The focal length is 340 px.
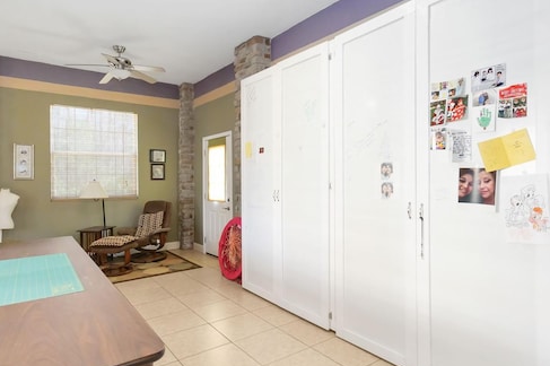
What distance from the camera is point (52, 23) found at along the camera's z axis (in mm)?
4200

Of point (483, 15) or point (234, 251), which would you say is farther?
point (234, 251)

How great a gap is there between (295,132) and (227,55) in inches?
103

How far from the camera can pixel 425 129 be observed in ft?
7.13

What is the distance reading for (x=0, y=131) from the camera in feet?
16.9

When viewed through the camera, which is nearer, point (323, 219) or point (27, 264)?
point (27, 264)

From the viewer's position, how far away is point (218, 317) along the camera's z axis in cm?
327

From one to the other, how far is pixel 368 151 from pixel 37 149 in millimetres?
5278

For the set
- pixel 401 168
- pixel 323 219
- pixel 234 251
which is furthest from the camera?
pixel 234 251

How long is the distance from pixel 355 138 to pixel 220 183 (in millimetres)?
3520

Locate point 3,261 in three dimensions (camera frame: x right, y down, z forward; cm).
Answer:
(-148, 43, 186)

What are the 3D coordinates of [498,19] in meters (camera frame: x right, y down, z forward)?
(1.21, -0.87, 1.87)

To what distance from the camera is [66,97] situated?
224 inches

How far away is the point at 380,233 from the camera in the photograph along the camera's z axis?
2.46m

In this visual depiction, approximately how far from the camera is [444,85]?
2.09m

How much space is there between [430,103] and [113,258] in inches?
219

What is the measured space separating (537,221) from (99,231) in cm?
555

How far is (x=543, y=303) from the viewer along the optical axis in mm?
1641

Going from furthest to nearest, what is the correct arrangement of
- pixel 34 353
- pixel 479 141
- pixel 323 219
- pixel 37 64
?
1. pixel 37 64
2. pixel 323 219
3. pixel 479 141
4. pixel 34 353

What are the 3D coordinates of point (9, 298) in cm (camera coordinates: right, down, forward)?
(-100, 44, 127)

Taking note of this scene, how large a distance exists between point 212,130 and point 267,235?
9.77 feet

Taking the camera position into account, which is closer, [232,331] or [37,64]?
[232,331]

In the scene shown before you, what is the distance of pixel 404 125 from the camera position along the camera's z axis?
2.30m
